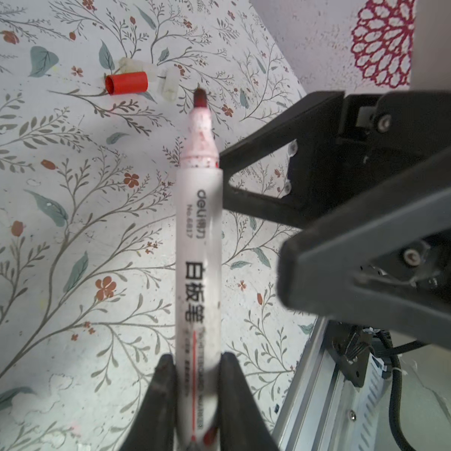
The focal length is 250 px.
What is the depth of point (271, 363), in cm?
24.6
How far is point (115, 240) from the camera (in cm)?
19.7
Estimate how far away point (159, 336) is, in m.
0.193
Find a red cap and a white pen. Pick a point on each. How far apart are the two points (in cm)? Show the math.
Red cap: at (126, 83), depth ≈ 23.4 cm
White pen: at (197, 233), depth ≈ 8.0 cm
Difference across the image ≈ 14.0 cm
Depth difference = 23.4 − 8.0 = 15.4 cm
Total distance = √(difference across the image² + depth difference²) = √(14.0² + 15.4²) = 20.8 cm
